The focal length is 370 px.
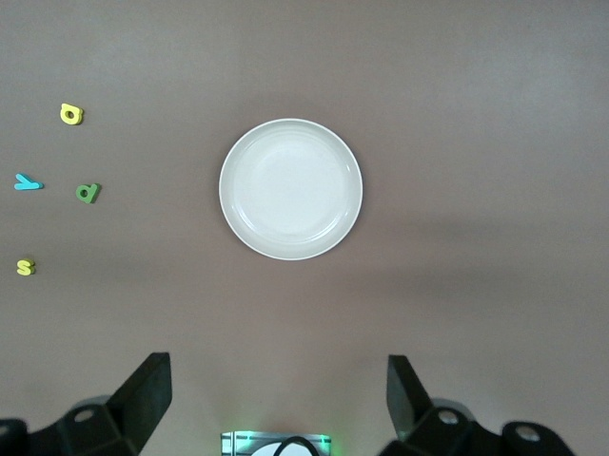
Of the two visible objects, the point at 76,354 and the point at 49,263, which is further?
the point at 76,354

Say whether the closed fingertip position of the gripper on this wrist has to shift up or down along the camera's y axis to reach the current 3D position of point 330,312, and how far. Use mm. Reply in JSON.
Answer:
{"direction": "down", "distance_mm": 72}

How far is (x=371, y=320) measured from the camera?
590mm

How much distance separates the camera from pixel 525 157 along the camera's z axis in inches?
20.58

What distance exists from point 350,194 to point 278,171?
0.107 metres

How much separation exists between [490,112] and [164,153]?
0.459 meters

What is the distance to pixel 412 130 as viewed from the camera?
512 mm

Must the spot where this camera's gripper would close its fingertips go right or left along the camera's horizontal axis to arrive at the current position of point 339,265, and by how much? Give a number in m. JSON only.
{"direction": "right", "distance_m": 0.060}

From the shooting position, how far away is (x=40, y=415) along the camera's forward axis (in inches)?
24.95

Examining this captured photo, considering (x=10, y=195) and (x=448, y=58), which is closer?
(x=448, y=58)

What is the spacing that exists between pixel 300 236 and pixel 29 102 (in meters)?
0.415

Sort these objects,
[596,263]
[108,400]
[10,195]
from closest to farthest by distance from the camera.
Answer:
[108,400] < [10,195] < [596,263]

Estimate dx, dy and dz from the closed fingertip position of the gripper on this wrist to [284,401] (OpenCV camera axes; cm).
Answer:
(-2.9, 23.7, 46.8)

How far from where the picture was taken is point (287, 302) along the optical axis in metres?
0.581

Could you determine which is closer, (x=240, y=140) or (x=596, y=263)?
(x=240, y=140)

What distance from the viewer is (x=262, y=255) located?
0.560 meters

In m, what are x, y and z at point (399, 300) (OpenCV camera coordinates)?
(0.146, 0.113, 0.581)

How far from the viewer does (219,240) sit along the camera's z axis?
0.553 m

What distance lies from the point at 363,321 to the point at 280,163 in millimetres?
282

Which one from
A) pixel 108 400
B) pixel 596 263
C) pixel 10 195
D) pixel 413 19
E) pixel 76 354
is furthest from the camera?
pixel 76 354

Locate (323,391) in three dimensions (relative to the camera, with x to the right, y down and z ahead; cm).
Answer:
(2.8, 27.8, 62.6)

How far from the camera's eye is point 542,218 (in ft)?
1.796

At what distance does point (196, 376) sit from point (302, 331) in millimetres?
198

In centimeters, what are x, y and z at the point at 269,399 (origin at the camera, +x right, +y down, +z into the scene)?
(-6.4, 29.3, 63.0)

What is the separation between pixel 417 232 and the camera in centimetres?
55.1

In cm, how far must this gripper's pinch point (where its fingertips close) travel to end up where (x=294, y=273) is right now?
40.4

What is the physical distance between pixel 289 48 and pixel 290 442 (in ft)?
2.088
